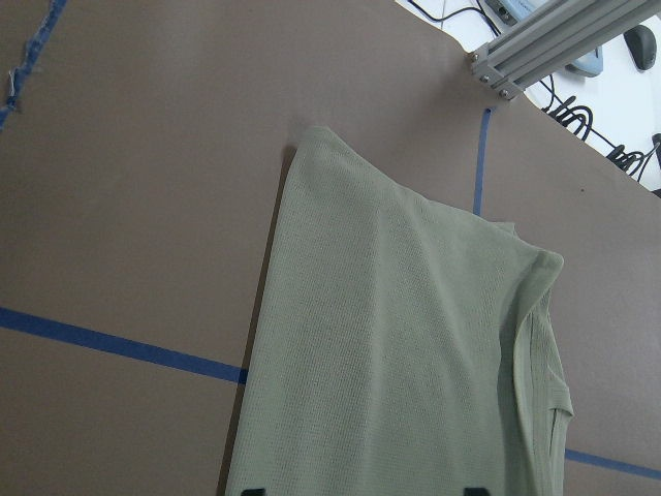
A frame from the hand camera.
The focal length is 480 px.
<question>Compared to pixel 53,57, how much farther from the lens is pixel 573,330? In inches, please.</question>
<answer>9.2 in</answer>
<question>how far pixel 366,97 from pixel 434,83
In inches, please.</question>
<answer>4.0 in</answer>
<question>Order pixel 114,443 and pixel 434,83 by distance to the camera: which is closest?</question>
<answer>pixel 114,443</answer>
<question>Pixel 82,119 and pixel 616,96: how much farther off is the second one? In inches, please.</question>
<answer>25.9 in</answer>
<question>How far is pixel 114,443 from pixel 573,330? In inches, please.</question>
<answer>18.8 in</answer>
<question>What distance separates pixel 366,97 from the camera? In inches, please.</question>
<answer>17.6 in</answer>
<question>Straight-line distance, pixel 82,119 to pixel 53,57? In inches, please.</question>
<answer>1.7 in</answer>
